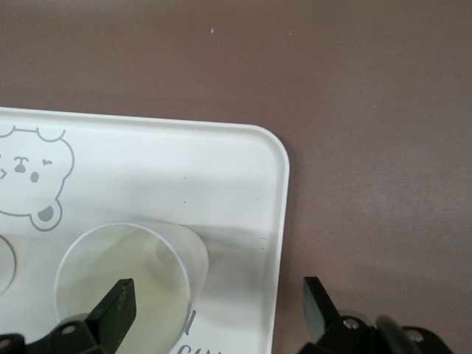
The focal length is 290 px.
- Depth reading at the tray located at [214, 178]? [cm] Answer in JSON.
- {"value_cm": 22.9}
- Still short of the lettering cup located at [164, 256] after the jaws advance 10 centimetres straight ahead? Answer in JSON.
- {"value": false}
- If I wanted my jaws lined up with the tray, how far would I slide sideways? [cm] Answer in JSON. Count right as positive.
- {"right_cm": -0.7}
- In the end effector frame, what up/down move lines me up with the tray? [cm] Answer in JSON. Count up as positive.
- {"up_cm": 5.1}
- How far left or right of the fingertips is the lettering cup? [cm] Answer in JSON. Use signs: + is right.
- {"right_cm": -4.7}
